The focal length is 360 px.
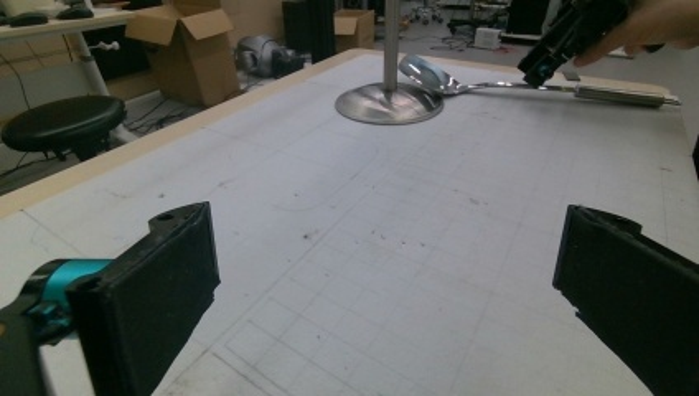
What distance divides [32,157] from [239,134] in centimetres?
196.0

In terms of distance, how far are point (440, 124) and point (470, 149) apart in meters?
0.07

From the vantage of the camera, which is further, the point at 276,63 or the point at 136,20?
the point at 276,63

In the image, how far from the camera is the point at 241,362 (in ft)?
0.65

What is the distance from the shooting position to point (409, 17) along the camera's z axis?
380.5 cm

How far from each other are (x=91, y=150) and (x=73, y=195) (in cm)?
88.0

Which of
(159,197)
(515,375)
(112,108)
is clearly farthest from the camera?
(112,108)

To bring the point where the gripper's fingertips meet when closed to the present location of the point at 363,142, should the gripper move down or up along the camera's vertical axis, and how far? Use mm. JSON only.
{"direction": "up", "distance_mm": 70}

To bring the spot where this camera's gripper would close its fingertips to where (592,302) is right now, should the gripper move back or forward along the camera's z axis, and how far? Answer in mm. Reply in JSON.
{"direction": "back", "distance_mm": 33}

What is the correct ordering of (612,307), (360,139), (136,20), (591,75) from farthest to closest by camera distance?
(591,75) > (136,20) > (360,139) > (612,307)

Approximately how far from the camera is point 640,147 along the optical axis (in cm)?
37.8

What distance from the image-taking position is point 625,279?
2.80 inches

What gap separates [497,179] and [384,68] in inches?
8.65

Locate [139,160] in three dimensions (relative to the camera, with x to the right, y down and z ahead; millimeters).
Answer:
(-230, -40, 389)

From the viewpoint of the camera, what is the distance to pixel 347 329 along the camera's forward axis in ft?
0.70

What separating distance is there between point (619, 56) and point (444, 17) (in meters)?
1.89

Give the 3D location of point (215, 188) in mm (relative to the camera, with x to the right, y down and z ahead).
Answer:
(-128, -9, 340)

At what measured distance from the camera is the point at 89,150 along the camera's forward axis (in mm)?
1046

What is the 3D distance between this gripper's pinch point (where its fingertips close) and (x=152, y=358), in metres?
0.07

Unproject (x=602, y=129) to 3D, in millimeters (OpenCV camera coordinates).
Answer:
(295, -80, 414)

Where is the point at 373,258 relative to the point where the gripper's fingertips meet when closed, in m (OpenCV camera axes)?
(0.008, 0.036, 0.147)

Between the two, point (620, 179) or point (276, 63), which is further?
point (276, 63)

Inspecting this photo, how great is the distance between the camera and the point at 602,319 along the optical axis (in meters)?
0.08

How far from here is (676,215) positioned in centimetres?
28.7

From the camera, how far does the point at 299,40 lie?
9.750 ft

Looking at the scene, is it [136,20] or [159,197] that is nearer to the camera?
[159,197]

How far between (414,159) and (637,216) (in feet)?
0.64
